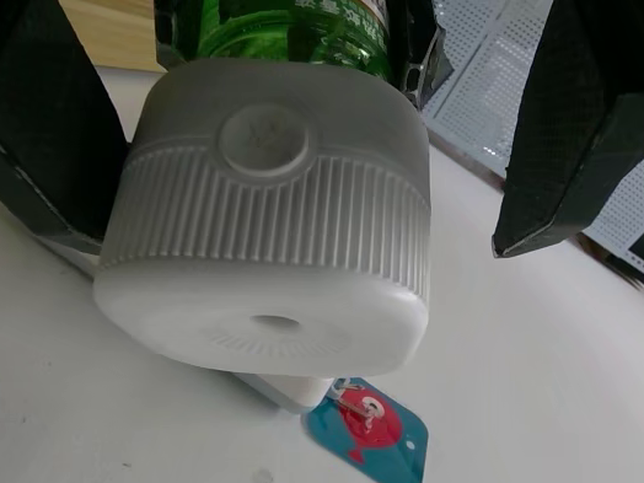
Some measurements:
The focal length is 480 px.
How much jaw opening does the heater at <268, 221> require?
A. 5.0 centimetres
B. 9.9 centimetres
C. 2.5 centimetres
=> A
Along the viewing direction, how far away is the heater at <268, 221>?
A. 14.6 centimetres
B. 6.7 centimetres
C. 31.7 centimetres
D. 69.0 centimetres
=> B
